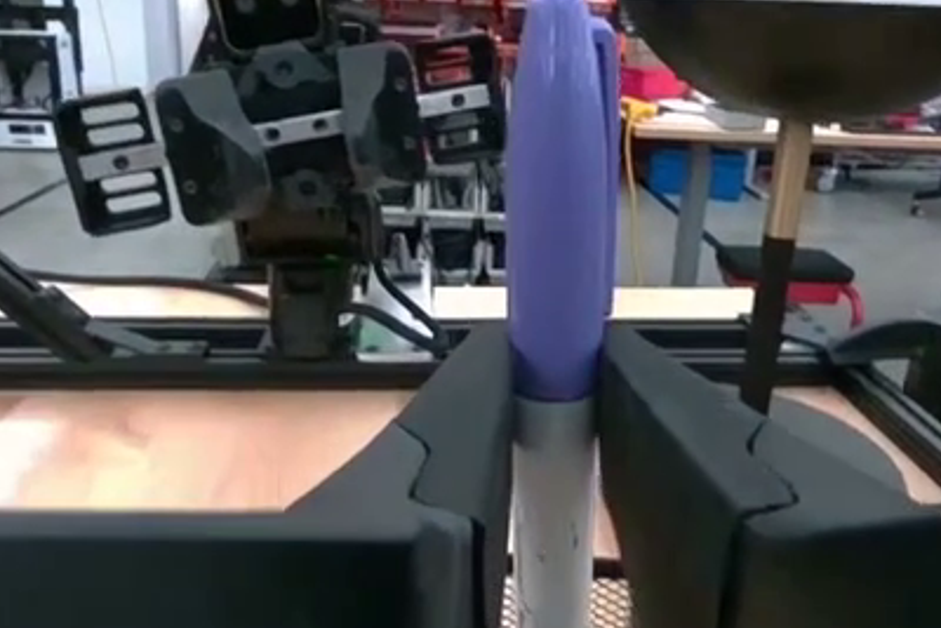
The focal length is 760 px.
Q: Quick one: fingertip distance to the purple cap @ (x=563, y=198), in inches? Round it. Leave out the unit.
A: 1
